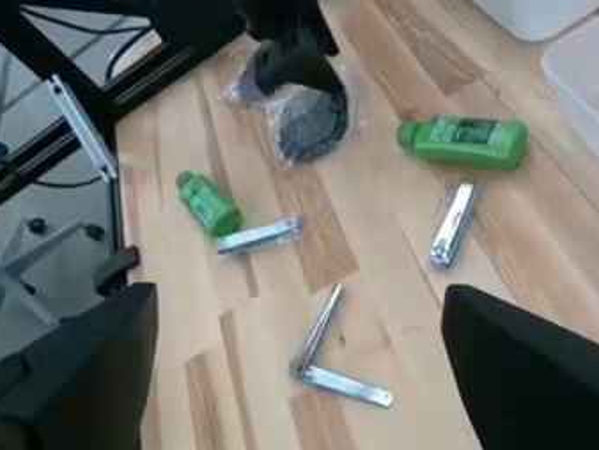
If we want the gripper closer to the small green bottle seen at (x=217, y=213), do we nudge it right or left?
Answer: left
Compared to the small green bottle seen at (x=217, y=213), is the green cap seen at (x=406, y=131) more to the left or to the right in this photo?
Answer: right
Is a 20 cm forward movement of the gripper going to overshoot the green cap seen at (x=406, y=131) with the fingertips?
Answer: No.
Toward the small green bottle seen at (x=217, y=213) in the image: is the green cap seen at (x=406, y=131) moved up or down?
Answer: down
